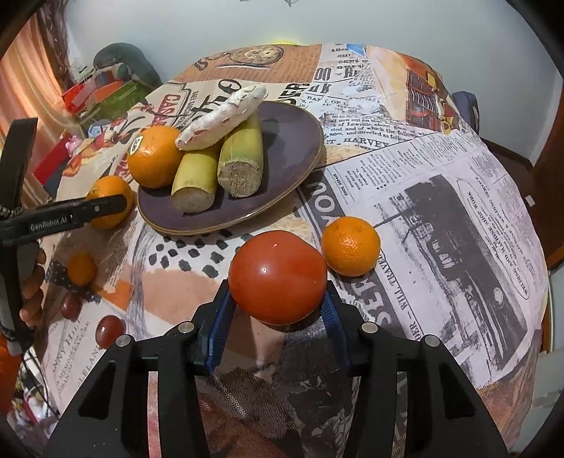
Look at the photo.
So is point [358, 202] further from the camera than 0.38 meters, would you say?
nope

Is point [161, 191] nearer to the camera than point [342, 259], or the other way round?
point [342, 259]

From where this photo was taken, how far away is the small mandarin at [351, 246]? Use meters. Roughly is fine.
around 0.12 meters

